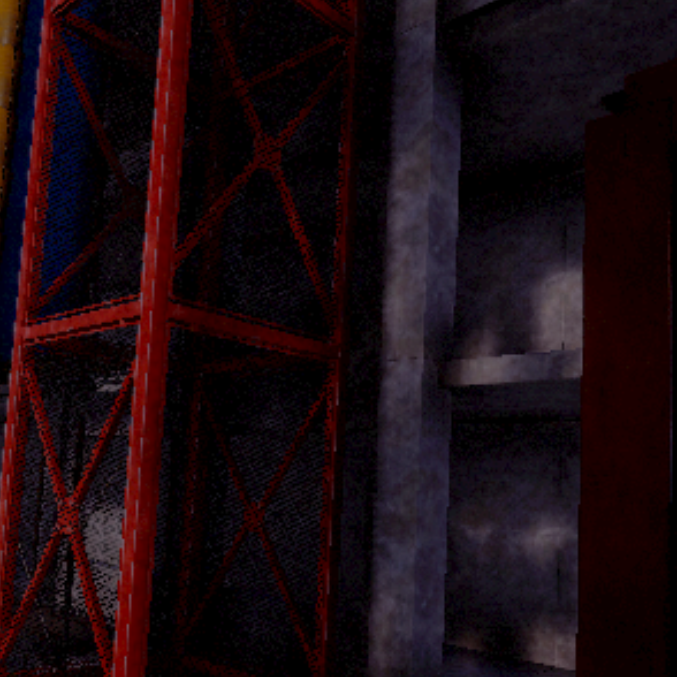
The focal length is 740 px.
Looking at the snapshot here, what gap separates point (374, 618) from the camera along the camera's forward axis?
7.96 metres

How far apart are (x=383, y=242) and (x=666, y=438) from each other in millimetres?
6713

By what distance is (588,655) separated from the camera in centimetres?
262

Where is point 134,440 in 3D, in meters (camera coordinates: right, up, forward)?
(-1.85, -0.96, 6.62)

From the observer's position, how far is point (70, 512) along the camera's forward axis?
723cm

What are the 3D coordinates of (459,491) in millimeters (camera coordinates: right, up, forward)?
(2065, -2662, 12304)

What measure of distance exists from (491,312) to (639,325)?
32.7ft

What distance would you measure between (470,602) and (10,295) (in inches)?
346

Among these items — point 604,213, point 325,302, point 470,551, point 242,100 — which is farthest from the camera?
point 470,551

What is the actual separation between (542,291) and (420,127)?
4274 millimetres

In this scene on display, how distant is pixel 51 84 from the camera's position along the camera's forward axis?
907 cm

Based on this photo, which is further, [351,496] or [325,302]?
[351,496]

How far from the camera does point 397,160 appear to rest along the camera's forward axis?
902 cm

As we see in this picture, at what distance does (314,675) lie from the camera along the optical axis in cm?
801

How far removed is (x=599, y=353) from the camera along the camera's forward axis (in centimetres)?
283

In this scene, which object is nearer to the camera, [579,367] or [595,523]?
[595,523]

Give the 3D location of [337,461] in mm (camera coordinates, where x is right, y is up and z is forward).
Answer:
(-6, -1476, 8457)

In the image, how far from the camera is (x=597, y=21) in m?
8.49

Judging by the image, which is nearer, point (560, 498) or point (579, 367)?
point (579, 367)

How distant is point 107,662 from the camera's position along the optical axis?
6449 millimetres

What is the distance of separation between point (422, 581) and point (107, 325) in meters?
4.29

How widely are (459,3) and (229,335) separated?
4.79m

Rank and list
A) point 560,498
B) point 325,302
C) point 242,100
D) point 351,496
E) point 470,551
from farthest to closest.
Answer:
point 351,496
point 470,551
point 560,498
point 325,302
point 242,100
